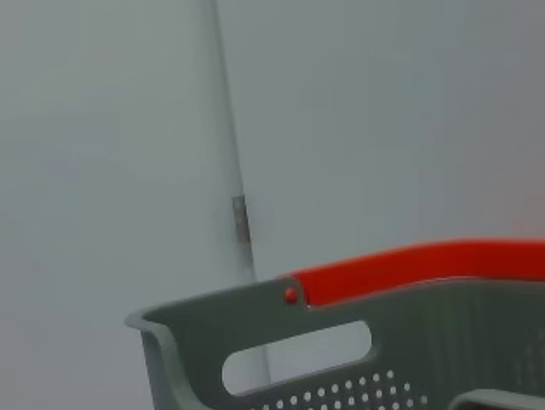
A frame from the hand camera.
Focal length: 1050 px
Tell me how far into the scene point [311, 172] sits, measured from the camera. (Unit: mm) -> 888mm
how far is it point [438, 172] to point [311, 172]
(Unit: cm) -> 15cm
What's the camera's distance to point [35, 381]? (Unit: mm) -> 913mm
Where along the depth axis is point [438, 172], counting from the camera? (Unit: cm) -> 77cm
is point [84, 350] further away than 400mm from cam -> Yes
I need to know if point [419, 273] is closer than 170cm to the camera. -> Yes
